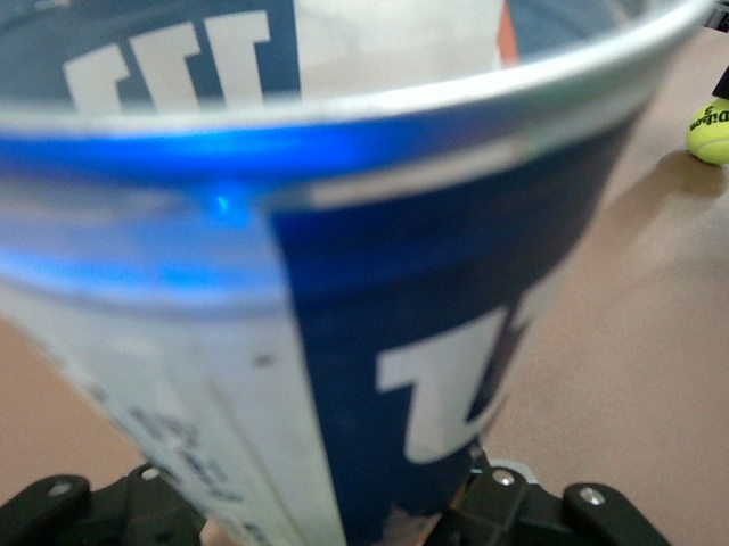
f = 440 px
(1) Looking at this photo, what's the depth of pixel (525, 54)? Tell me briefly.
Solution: 4.6 inches, roughly.
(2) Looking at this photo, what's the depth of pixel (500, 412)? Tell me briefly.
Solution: 9.4 inches, roughly.
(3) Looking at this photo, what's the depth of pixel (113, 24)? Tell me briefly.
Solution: 4.0 inches, roughly.
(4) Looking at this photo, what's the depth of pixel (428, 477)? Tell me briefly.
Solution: 2.6 inches, roughly.
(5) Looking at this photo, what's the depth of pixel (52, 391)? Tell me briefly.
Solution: 8.8 inches, roughly.
